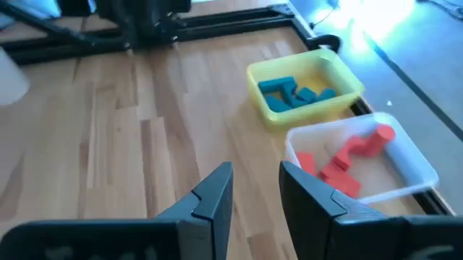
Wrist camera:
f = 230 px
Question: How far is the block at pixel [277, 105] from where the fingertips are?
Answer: 33.7 cm away.

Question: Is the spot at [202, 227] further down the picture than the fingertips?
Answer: Yes.

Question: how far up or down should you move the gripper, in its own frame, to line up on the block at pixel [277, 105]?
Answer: You'd move 5.4 cm down.

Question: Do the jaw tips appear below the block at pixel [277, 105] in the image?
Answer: Yes.

